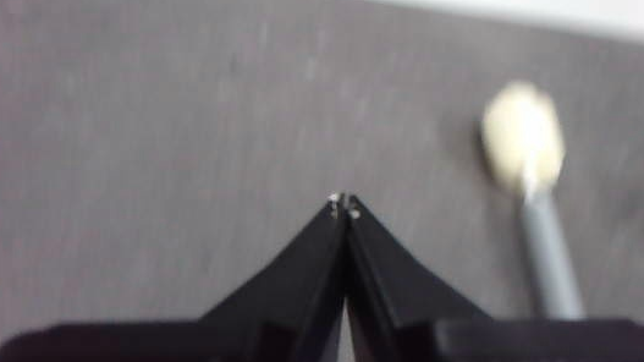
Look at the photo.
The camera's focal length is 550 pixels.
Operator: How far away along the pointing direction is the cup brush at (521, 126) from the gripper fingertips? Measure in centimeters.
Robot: 31.0 cm
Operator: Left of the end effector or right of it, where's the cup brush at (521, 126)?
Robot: right
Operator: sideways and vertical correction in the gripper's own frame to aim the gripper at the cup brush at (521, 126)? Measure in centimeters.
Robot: right 14.7 cm, then down 10.8 cm
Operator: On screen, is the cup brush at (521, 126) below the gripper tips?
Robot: no
